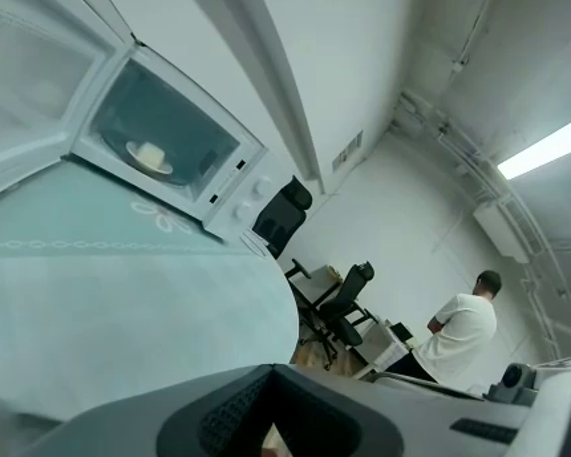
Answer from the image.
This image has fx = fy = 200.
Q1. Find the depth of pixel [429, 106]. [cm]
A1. Pixel [429, 106] sits about 199.8 centimeters away.

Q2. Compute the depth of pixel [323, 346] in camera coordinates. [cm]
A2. About 242.4 centimeters from the camera.

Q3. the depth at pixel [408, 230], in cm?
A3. Approximately 270.2 centimeters.

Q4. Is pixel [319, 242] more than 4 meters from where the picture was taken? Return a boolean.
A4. false

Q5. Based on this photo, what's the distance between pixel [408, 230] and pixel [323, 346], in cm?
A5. Best guess: 204.9 centimeters.

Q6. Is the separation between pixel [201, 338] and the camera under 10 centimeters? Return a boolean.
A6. false

